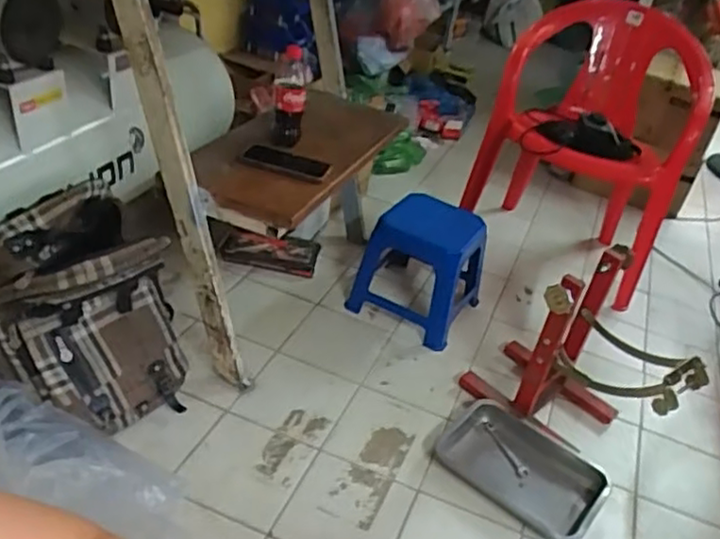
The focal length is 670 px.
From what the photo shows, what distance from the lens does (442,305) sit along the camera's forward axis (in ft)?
4.832

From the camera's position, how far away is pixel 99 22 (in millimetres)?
1110

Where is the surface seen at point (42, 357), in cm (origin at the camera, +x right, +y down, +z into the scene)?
(-48.9, 13.7, 108.5)

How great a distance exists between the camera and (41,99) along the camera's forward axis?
3.556 ft

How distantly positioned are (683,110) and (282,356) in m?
1.445

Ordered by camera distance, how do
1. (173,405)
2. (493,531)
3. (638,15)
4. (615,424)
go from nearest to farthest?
1. (493,531)
2. (173,405)
3. (615,424)
4. (638,15)

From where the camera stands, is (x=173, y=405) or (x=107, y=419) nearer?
(x=107, y=419)

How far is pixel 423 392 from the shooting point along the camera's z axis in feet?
4.555

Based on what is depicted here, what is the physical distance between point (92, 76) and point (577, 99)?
1.215 meters

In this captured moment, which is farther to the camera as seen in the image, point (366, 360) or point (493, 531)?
point (366, 360)

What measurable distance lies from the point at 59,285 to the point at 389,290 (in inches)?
33.12

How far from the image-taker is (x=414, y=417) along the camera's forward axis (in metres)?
1.334

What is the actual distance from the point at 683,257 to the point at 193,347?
1456 millimetres

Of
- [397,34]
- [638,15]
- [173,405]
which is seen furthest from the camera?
[397,34]

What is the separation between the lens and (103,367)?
113.9cm

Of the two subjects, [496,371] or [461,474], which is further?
[496,371]

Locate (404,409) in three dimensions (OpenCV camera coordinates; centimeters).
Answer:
(9.2, 28.4, 135.0)

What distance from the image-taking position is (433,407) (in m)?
1.361

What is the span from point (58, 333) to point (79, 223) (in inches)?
6.96

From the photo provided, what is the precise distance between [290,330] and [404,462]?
409mm

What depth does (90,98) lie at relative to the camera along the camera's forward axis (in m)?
1.227

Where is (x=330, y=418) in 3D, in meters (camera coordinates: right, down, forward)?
(-0.054, 0.288, 1.295)

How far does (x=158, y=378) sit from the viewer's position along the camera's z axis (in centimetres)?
120.5
